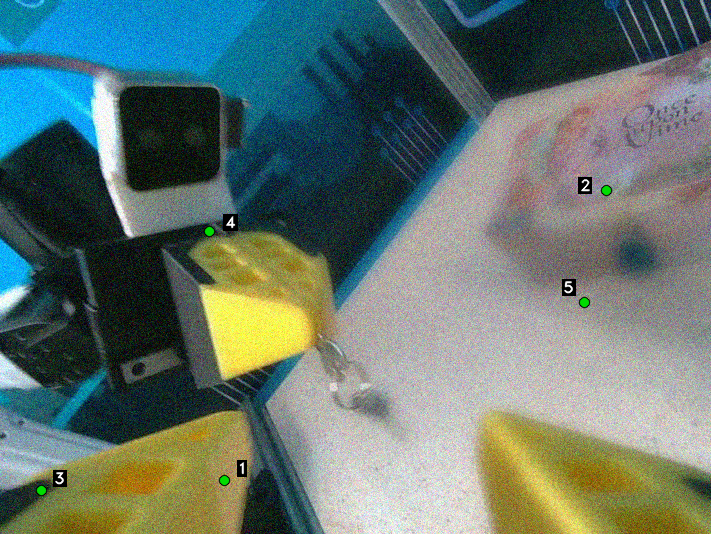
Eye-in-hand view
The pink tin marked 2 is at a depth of 0.357 meters.
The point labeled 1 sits 0.074 meters from the camera.
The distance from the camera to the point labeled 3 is 0.062 meters.
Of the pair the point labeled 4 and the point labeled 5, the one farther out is the point labeled 5.
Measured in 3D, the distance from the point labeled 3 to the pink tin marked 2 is 0.399 meters.
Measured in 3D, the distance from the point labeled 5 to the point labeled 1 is 0.410 meters.
